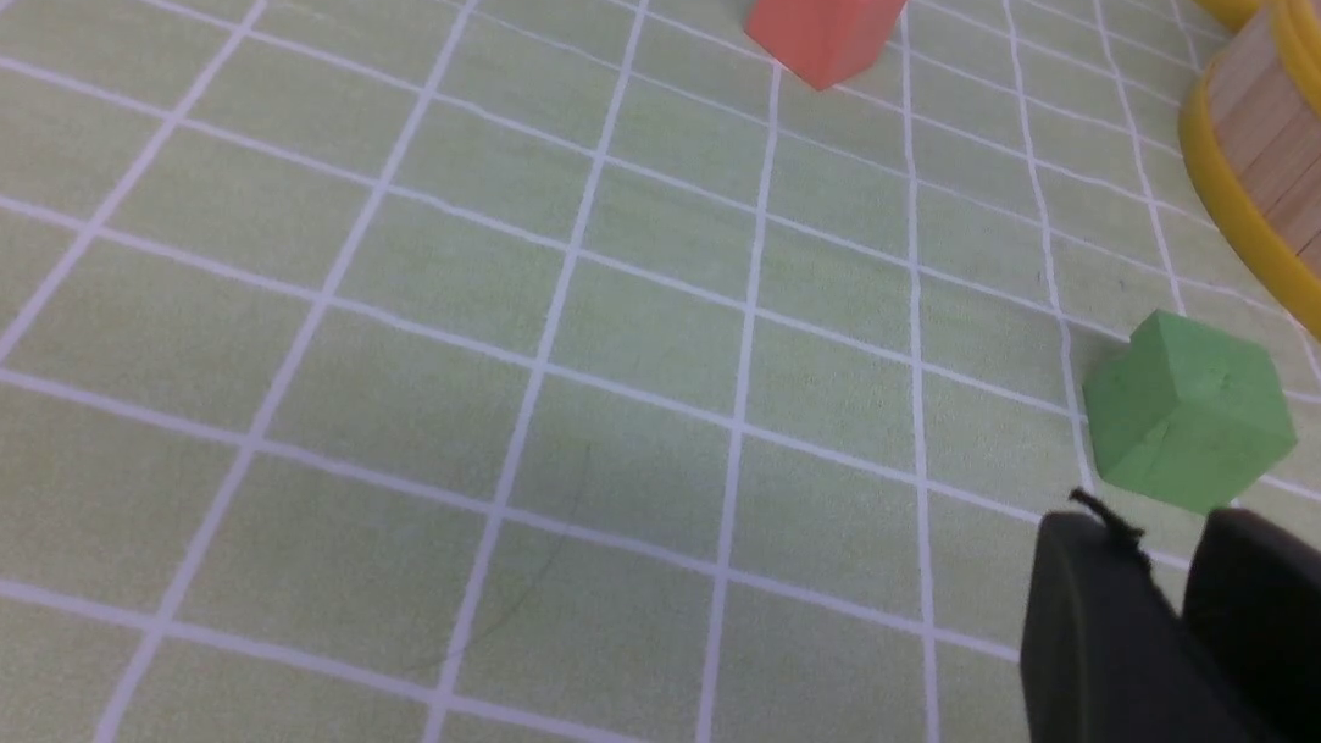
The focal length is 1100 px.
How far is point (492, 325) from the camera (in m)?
0.25
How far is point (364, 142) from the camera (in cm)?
27.4
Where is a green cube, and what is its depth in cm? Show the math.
Position in the image: (1188, 411)
Edge pixels: (1158, 498), (1220, 330)
Span in pixels = sqrt((1220 - 1158)^2 + (498 - 330)^2) = 179 px
Real span: about 4.7 cm
Distance from the camera = focal length * real span / span in pixels = 1100 * 4.7 / 179 = 28.9 cm
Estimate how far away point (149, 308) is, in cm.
22.2
